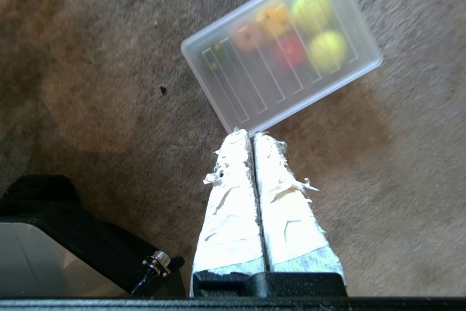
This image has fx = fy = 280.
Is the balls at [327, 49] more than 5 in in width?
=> nope
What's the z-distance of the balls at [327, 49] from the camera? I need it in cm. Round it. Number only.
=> 45
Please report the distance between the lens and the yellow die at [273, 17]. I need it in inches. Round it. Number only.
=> 18
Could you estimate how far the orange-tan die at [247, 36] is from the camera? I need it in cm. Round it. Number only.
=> 45
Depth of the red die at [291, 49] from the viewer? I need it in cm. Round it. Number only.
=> 45
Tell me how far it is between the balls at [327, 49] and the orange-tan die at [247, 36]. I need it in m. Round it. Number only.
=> 0.13
